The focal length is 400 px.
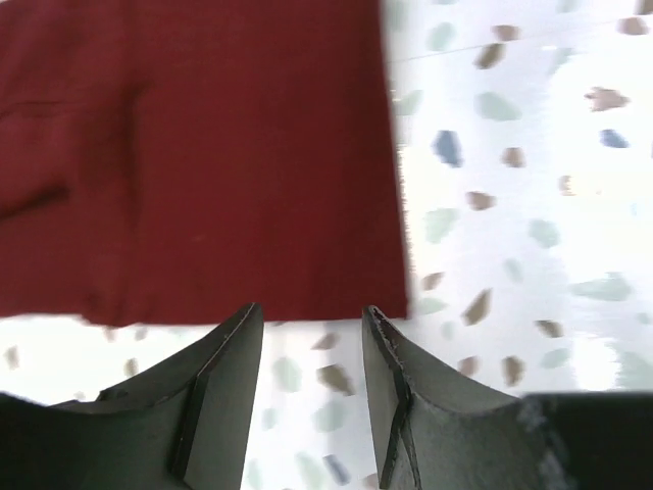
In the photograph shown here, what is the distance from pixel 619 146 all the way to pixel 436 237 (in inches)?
3.42

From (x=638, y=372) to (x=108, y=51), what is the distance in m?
0.33

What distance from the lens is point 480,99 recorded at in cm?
19.0

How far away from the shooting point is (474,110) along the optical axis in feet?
0.62

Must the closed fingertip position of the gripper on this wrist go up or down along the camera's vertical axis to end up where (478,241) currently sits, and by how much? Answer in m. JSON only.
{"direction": "up", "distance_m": 0.028}

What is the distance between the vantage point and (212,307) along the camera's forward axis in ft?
0.73

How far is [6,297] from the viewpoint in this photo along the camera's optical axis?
0.884 ft

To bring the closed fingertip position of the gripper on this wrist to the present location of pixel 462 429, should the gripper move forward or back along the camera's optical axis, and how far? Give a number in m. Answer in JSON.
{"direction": "back", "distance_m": 0.105}

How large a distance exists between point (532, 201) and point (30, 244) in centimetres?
30.4

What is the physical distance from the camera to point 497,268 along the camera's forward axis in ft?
0.60

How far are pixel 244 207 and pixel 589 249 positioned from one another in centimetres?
16.9

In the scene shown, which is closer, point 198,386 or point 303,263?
point 198,386

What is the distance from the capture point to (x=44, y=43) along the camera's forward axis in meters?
0.26

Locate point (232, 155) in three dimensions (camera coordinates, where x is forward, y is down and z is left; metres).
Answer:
(0.222, -0.052, 0.056)

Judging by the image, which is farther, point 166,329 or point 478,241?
point 166,329

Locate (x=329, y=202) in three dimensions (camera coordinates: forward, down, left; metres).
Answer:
(0.206, -0.024, 0.002)

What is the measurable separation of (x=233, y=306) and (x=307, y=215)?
0.07 metres

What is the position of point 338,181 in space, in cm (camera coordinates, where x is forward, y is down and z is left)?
(20.6, -3.5, -0.3)

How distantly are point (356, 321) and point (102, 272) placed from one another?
0.16 meters

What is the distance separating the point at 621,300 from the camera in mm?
167

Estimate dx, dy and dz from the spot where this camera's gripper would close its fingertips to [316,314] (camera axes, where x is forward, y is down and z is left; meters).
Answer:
(0.060, 0.010, 0.000)

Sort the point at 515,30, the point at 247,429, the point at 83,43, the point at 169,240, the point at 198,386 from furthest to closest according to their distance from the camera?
the point at 83,43
the point at 169,240
the point at 515,30
the point at 247,429
the point at 198,386

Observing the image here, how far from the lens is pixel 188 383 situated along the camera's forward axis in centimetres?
7.8

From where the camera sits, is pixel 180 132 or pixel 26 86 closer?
pixel 180 132

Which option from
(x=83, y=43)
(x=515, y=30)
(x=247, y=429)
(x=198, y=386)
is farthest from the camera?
(x=83, y=43)

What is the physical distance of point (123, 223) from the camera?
237 mm

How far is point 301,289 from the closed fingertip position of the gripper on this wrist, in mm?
62
